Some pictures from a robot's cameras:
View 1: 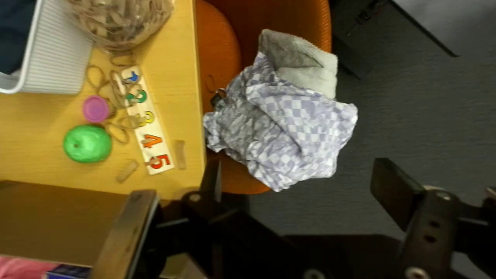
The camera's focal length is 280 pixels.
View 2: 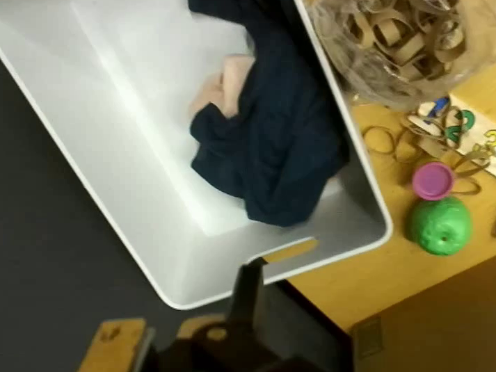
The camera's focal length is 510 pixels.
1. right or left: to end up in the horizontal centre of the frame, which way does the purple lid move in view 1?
right
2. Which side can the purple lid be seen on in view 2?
right
